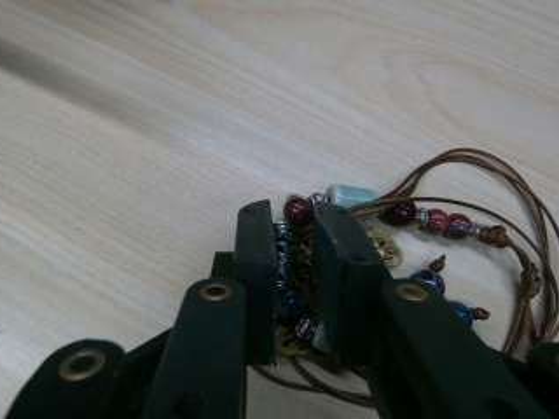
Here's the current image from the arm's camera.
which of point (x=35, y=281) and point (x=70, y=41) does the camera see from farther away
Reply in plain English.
Point (x=70, y=41), it's more distant.

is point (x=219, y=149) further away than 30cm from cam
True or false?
False

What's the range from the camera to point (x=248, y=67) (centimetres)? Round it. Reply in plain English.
Approximately 14cm.

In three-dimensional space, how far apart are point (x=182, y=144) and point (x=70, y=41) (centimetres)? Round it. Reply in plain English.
Around 6cm, point to point.

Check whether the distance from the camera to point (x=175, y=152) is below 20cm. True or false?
True

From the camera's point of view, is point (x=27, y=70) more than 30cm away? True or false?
False

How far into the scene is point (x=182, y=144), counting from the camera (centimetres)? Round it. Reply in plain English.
Somewhere near 12cm.

